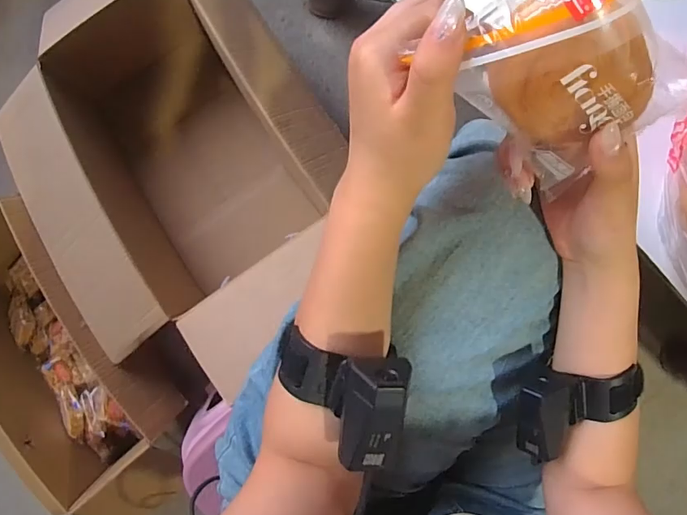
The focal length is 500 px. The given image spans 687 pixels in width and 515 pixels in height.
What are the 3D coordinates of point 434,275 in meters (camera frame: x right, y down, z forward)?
(0.055, 0.011, 0.301)

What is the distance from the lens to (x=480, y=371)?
30.8cm

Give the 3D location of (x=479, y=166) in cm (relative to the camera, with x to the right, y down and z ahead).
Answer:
(8.8, -5.9, 31.1)

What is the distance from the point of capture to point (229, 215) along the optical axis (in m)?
0.827

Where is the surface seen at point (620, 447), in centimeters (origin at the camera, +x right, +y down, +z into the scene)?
(18.5, 14.4, 29.8)

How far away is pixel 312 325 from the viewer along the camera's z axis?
281 mm

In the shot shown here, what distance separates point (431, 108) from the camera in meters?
0.198

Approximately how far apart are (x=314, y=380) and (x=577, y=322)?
0.555 feet

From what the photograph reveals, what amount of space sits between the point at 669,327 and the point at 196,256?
3.003ft

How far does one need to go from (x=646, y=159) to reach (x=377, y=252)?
299 mm

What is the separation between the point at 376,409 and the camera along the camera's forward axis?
0.240 m

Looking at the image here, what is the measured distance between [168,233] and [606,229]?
76.1cm

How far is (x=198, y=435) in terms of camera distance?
1.903 ft

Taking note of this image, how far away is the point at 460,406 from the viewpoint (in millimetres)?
320

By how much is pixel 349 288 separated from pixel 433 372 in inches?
3.41

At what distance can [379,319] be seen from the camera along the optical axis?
0.284 meters

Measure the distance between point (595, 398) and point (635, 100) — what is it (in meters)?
0.203

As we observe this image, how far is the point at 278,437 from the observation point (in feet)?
0.973
